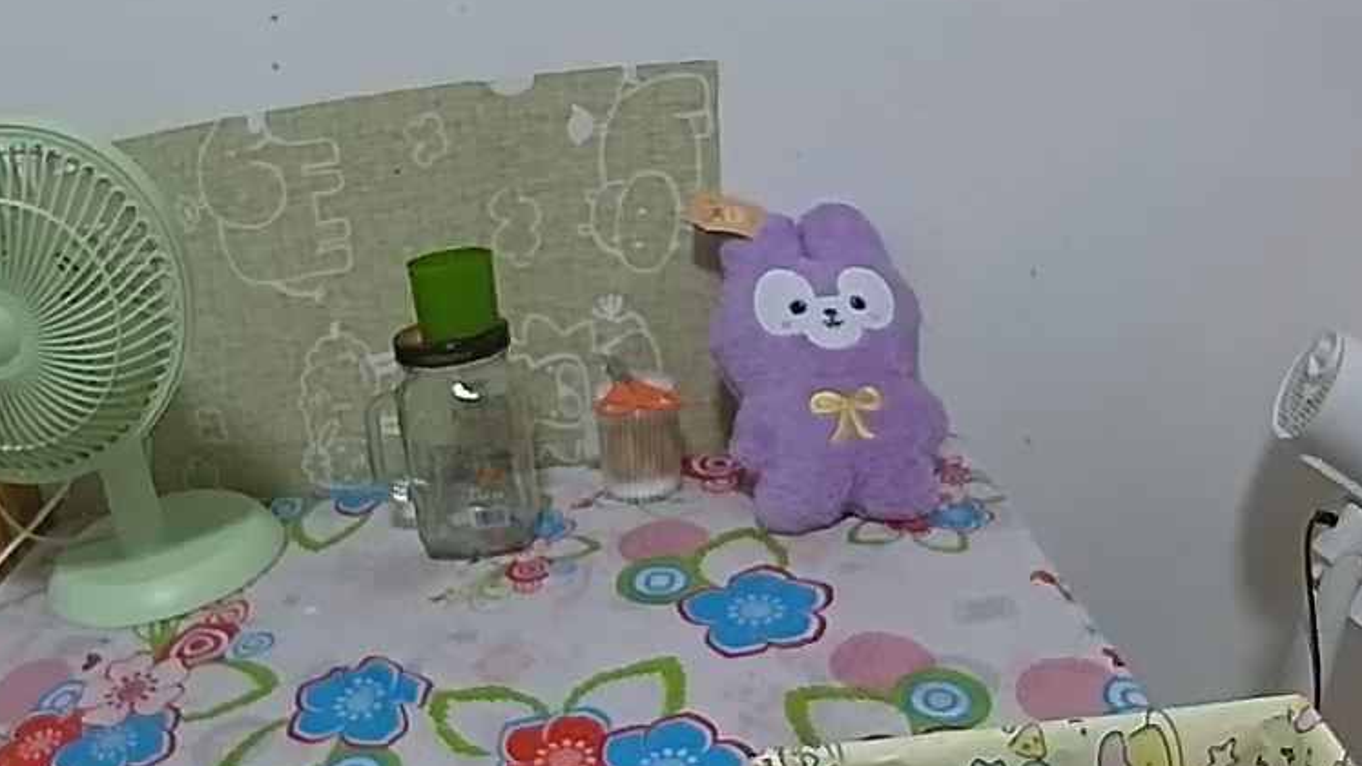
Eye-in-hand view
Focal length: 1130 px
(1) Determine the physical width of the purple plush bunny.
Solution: ~4.8 inches
